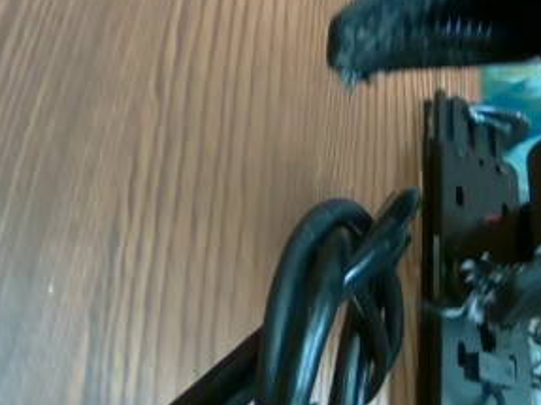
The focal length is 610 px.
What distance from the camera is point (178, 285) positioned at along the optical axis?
13.43 inches

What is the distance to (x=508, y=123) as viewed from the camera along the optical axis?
47.5 centimetres

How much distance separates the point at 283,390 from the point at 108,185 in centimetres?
28.4

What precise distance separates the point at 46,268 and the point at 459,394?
0.798 feet

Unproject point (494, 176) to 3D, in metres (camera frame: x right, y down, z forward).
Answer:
(0.165, -0.019, 0.448)

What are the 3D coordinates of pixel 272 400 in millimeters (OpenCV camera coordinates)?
(0, 27, 81)

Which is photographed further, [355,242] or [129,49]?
[129,49]

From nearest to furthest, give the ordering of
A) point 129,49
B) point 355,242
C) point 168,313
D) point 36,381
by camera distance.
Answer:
point 355,242
point 36,381
point 168,313
point 129,49

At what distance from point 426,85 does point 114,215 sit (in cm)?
28.0

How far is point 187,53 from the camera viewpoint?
40.8cm

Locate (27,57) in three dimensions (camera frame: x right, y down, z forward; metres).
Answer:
(-0.141, -0.084, 0.360)

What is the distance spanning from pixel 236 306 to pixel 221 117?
0.408 feet

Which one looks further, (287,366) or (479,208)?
(479,208)

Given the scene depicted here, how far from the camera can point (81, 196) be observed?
1.114ft

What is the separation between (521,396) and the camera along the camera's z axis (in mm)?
375

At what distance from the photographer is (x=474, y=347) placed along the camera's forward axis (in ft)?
1.220

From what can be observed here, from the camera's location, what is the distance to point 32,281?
0.311 meters

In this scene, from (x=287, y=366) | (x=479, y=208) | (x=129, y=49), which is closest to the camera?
(x=287, y=366)

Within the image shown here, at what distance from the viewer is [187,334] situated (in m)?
0.332

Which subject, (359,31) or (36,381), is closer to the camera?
(359,31)

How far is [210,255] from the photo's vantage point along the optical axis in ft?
1.168

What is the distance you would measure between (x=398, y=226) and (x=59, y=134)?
0.904 feet

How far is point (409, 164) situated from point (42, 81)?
0.837 ft
